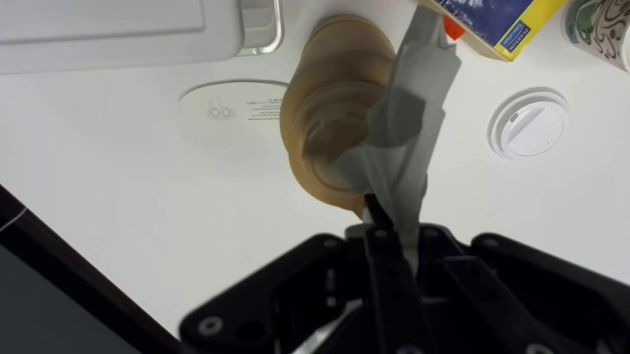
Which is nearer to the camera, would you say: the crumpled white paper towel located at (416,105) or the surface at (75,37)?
the crumpled white paper towel located at (416,105)
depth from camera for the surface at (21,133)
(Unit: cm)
about 44.5 cm
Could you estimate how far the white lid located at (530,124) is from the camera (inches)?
about 16.2 in
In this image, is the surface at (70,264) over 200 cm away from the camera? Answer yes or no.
no
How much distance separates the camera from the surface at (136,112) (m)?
about 0.430 m
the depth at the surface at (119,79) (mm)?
about 410 mm
